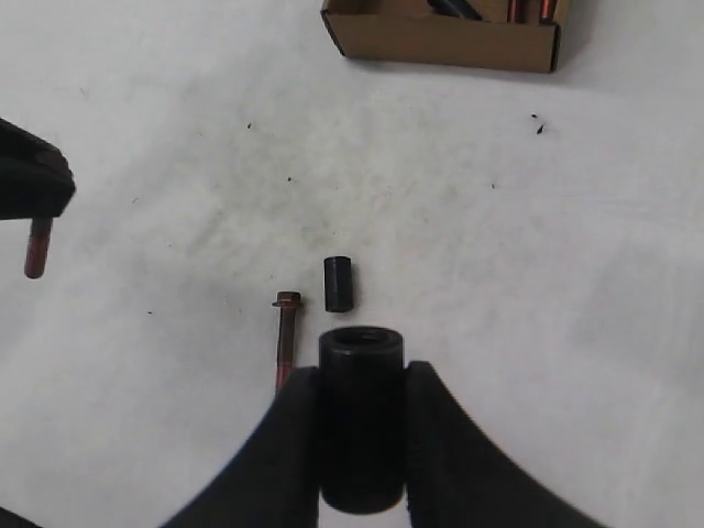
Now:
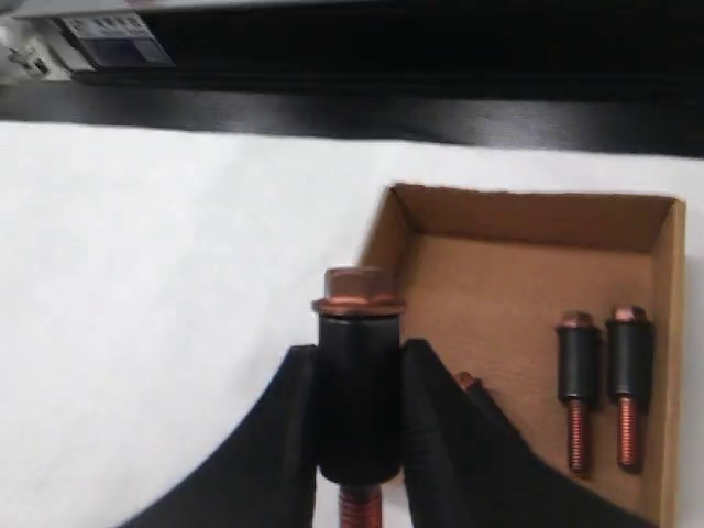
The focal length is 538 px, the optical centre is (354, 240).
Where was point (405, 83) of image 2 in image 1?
out of view
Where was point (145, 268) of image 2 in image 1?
out of view
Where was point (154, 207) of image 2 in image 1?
out of view
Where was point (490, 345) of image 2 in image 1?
out of view
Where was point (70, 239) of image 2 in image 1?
out of view
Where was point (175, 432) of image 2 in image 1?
[253, 27]
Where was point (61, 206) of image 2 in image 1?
out of view
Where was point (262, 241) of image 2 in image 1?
out of view
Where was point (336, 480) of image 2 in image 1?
on the gripper
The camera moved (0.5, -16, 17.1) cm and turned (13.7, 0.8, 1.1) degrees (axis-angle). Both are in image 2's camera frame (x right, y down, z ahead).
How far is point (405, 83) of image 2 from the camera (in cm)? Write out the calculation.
Match in image 1: out of view, so can't triangulate
Depth: about 40.6 cm
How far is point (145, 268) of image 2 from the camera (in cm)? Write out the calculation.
Match in image 1: out of view, so can't triangulate
Depth: about 34.7 cm
